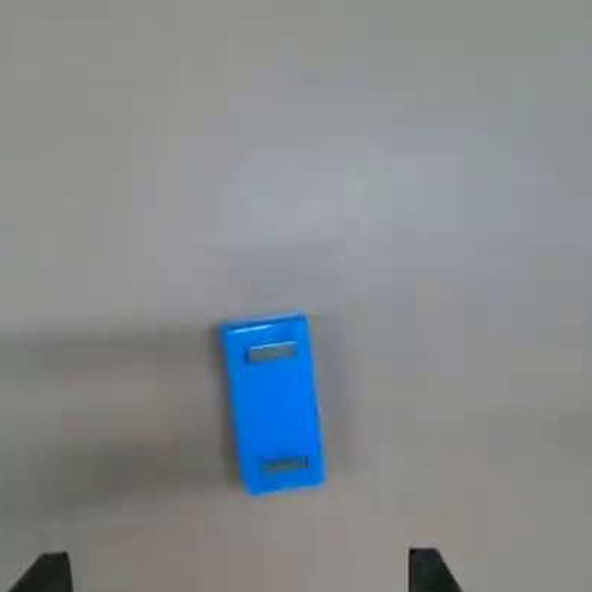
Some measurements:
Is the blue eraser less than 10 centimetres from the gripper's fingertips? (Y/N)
N
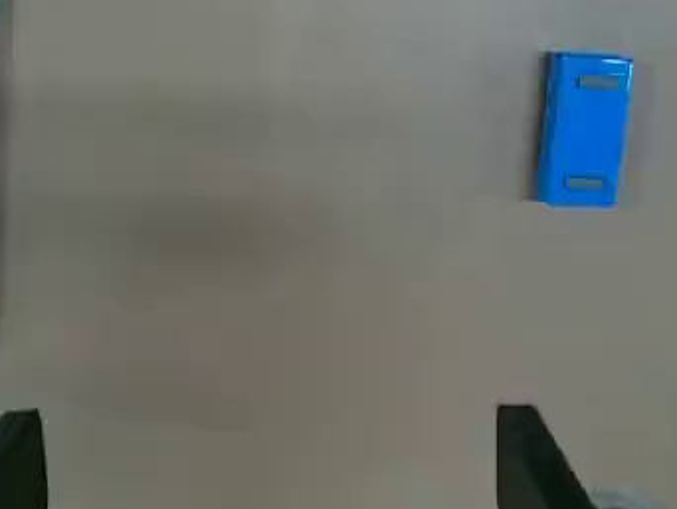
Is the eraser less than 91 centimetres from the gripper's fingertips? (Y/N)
Y
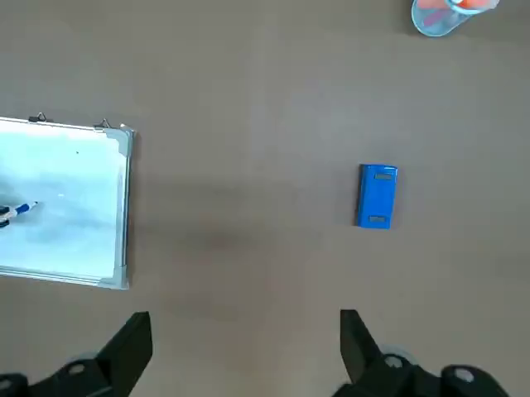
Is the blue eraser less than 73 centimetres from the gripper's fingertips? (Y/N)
Y
